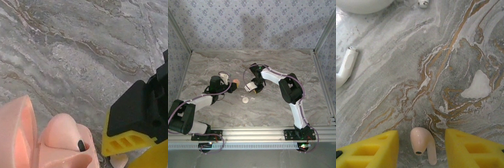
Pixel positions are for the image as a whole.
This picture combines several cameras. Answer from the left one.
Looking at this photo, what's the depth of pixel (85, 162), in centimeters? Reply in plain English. Pixel (85, 162) appears at a camera distance of 8.4 centimeters.
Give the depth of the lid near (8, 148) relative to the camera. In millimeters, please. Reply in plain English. The lid near (8, 148) has a depth from the camera of 64 millimeters.
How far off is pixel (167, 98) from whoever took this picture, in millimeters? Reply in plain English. From the lens, pixel (167, 98) is about 185 millimeters away.
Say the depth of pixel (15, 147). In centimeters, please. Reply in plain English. Pixel (15, 147) is at a depth of 6.6 centimeters.
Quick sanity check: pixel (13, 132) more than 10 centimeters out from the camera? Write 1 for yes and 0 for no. 0
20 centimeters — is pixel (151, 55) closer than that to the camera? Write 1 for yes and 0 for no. 0
